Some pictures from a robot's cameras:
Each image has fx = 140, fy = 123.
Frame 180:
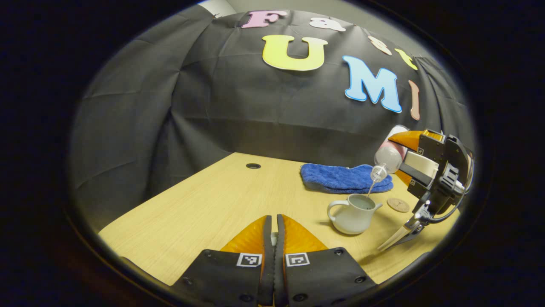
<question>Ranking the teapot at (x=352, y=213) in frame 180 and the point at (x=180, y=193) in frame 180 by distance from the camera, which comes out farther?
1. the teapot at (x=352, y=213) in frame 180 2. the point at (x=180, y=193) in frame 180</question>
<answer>2.</answer>
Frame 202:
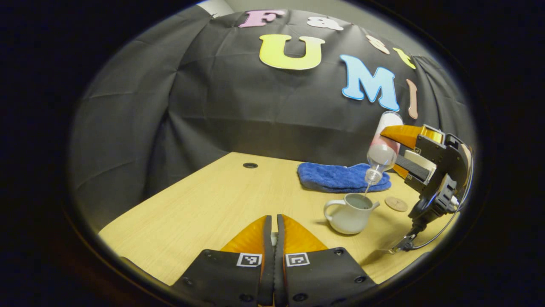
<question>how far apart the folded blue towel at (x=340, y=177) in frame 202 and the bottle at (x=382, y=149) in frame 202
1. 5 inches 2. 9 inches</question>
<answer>2.</answer>
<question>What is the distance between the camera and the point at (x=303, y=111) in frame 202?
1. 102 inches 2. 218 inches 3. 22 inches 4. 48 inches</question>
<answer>3.</answer>
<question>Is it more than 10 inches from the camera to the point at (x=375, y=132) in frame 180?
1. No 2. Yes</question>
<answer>2.</answer>
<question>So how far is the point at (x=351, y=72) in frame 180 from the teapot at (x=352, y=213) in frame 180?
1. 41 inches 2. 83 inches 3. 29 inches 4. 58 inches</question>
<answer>3.</answer>
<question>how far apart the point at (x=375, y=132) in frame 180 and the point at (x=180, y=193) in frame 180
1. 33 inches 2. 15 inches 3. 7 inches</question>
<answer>1.</answer>
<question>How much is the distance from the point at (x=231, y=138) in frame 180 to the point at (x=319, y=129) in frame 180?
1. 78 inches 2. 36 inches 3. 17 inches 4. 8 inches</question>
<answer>3.</answer>
